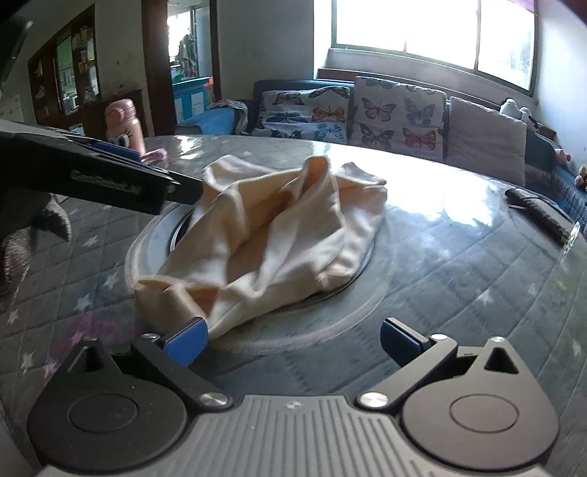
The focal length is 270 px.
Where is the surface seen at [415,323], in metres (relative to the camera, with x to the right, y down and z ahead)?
(0.109, 0.061, 0.222)

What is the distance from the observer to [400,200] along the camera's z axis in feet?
1.271

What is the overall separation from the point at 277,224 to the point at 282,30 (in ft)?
6.633

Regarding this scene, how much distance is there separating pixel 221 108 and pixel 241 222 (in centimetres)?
166.7

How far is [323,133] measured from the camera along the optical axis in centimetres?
154.5

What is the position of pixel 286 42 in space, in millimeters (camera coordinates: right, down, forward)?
(-56, -1555, 1555)

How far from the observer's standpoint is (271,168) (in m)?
0.462

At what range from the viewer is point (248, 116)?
173.6 centimetres

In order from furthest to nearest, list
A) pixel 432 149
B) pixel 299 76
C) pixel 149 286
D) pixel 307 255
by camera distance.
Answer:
pixel 299 76
pixel 432 149
pixel 307 255
pixel 149 286

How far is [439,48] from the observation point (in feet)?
5.590

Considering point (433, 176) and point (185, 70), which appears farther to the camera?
point (185, 70)

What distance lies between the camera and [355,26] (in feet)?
6.079

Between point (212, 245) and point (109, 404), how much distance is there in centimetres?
19.1

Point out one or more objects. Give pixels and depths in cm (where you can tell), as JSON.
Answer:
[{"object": "glass turntable", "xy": [341, 312]}, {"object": "crumpled cream garment", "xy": [278, 235], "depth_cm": 26.7}, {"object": "round table", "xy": [458, 323], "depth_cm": 21.8}, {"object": "doorway", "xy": [187, 62], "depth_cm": 300.7}]

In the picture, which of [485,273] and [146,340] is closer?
[146,340]

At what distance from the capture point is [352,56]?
1.947m

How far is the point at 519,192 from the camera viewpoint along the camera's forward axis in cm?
39.8

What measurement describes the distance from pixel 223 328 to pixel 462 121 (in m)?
1.839
